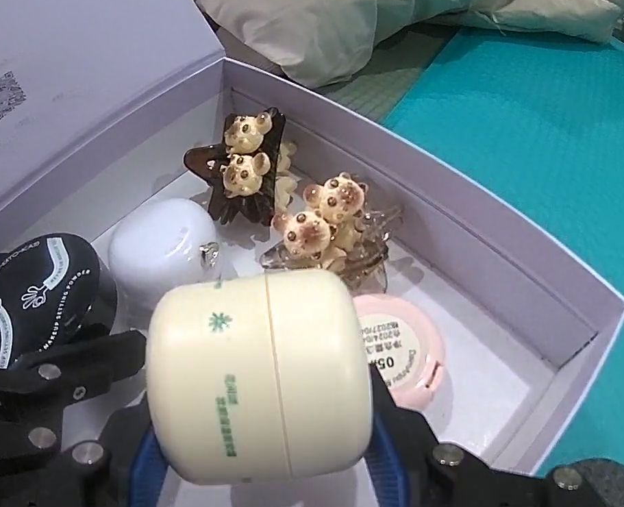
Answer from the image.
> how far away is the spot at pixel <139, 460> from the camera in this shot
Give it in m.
0.072 m.
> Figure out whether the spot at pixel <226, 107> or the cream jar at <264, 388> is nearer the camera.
The cream jar at <264, 388>.
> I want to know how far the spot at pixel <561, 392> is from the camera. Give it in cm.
11.7 cm.
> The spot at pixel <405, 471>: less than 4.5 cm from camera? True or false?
False.
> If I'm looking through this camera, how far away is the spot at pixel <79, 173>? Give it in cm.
18.5 cm.
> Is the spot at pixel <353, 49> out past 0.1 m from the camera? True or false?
True.
